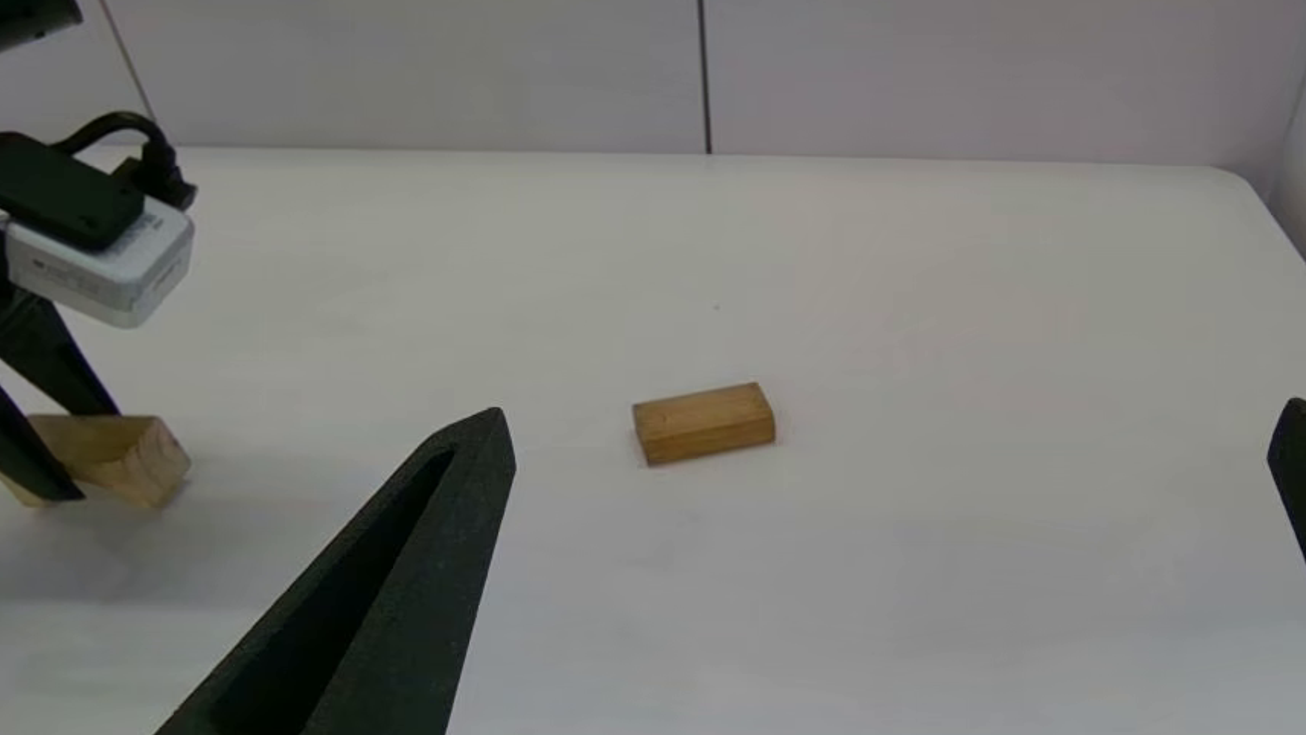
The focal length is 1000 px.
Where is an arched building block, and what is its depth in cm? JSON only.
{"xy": [107, 455], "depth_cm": 40.7}
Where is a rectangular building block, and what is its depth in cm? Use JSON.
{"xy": [703, 423], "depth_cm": 44.6}
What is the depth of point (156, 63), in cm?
66.1
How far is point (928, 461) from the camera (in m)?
0.45
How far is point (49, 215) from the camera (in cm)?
30.1
